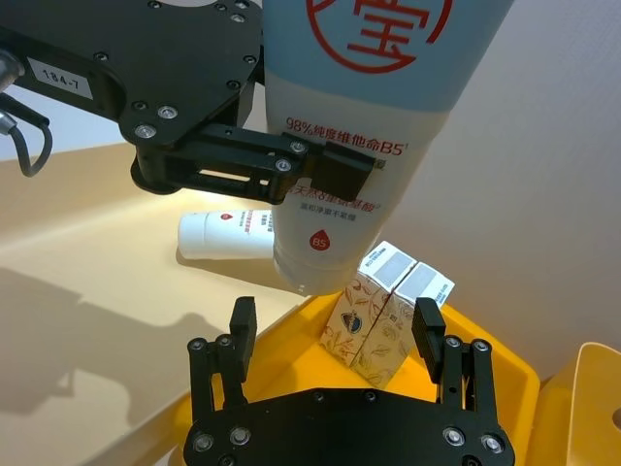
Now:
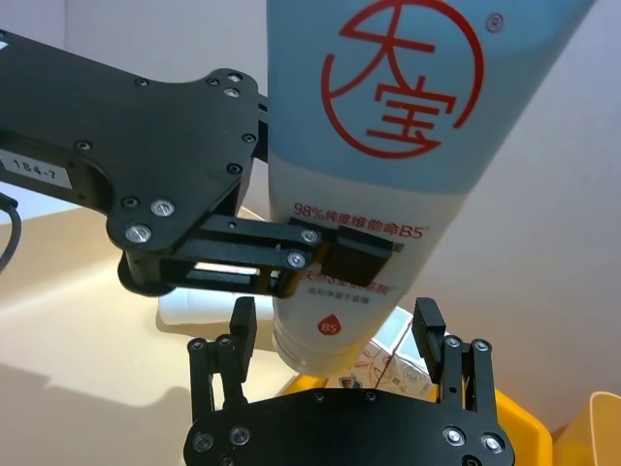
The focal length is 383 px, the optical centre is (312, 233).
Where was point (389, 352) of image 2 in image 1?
[388, 291]
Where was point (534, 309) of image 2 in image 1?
[536, 263]
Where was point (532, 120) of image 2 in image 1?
[551, 70]
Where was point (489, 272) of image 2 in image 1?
[495, 225]
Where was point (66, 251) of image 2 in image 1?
[96, 186]
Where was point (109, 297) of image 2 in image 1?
[134, 231]
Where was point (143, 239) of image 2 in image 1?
[149, 136]
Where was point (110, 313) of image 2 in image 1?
[135, 244]
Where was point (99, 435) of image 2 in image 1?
[123, 345]
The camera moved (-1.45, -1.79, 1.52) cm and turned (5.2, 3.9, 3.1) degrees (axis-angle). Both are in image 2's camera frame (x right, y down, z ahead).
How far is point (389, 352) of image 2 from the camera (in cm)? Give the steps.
Same point in image 1: (388, 291)
Lens distortion: small
With the camera's turn undone = (388, 291) rotated by (-5.2, -3.9, -3.1) degrees = (366, 323)
Disparity in y = 323 - 352 = -29 px
Pixels from centre = 323 - 233 = 90 px
Depth = (focal length * move down - pixels from centre * move ahead) / disparity = (383 * (-1.79) - 90 * 1.52) / (-29) = (-685.57 - 136.8) / (-29) = -822.37 / (-29) = 28.4 cm
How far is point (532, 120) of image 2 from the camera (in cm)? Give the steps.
Same point in image 1: (551, 70)
Lens distortion: small
With the camera's turn undone = (551, 70) rotated by (-5.2, -3.9, -3.1) degrees = (501, 104)
Disparity in x = 501 - 532 = -31 px
Pixels from centre = 501 - 312 = 189 px
Depth = (focal length * move right - pixels from centre * move ahead) / disparity = (383 * (-1.45) - 189 * 1.52) / (-31) = (-555.35 - 287.28) / (-31) = -842.63 / (-31) = 27.2 cm
